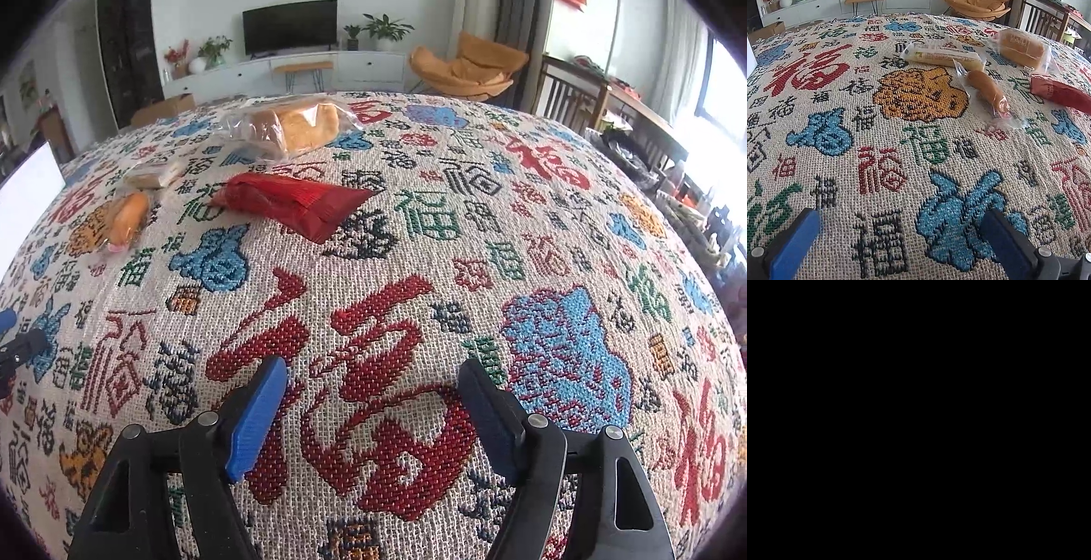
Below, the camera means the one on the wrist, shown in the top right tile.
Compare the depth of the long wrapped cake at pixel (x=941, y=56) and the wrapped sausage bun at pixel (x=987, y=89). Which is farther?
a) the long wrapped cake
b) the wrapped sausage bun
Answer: a
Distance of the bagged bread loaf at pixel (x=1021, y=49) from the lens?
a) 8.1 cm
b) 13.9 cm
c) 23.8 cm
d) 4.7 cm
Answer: c
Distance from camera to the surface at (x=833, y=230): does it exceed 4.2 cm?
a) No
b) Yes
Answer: b
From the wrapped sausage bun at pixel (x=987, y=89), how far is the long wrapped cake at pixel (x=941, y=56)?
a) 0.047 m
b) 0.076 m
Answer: b
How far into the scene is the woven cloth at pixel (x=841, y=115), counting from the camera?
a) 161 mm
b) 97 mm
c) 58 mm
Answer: a
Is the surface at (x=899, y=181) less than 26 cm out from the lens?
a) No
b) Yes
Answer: b
